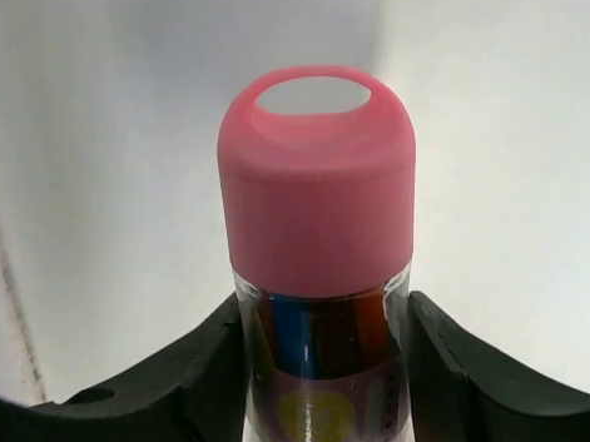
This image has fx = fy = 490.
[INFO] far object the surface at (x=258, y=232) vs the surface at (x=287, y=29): The surface at (x=287, y=29)
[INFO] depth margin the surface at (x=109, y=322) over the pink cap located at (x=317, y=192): 164 millimetres
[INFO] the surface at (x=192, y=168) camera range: 232 millimetres
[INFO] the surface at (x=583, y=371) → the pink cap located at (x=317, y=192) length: 272 millimetres
